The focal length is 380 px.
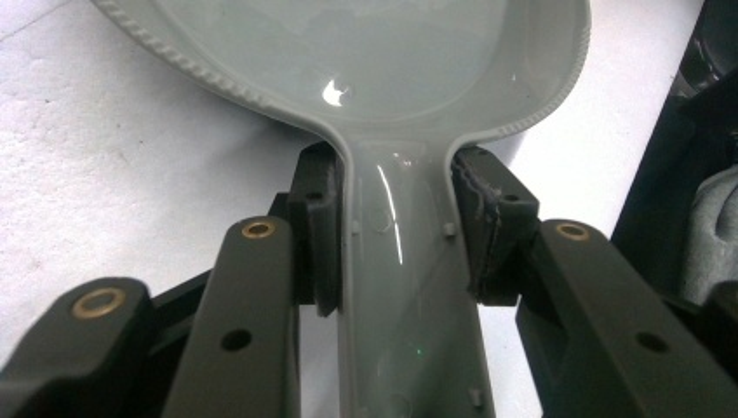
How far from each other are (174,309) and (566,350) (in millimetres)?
70

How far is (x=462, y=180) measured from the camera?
0.094 metres

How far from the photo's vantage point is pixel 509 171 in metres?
0.093

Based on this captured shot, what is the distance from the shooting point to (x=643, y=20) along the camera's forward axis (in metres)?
0.208

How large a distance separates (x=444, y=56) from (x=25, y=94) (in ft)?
0.420

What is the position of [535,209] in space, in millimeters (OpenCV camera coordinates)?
(35, 0, 79)

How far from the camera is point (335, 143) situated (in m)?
0.094

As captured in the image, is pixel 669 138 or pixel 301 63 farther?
pixel 669 138

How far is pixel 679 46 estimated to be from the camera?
0.699 ft

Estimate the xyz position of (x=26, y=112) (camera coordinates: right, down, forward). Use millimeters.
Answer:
(-91, -26, 99)

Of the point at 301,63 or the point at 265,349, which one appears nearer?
the point at 265,349

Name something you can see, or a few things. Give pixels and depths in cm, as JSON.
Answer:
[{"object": "bowl", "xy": [216, 79], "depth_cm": 8.8}]

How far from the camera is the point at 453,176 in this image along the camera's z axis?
99 millimetres

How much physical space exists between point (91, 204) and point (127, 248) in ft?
0.049

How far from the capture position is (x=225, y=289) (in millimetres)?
61

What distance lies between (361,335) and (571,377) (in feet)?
0.126

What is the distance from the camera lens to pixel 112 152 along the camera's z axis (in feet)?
0.341

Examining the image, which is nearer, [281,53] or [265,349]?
[265,349]
